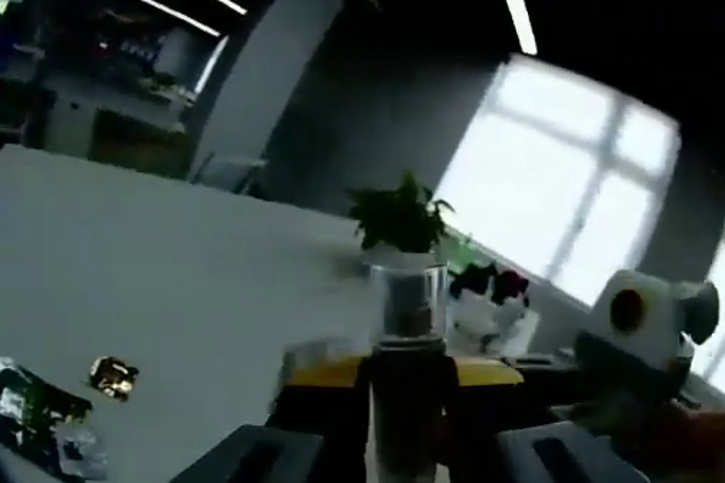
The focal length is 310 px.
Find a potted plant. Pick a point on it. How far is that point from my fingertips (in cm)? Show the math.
Where the fingertips would meet: at (391, 344), depth ≈ 12.4 cm
Potted plant: at (400, 219), depth ≈ 105.6 cm
Forward = object depth - fingertip depth = 105.6 - 12.4 = 93.2 cm
Right of the fingertips ≈ 1.4 cm
Down from the fingertips ≈ -7.9 cm
Total distance = √(forward² + right² + down²) = √(93.2² + 1.4² + (-7.9)²) = 93.5 cm
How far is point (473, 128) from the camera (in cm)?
251.7
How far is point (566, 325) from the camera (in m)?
1.98
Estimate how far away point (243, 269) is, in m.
0.66
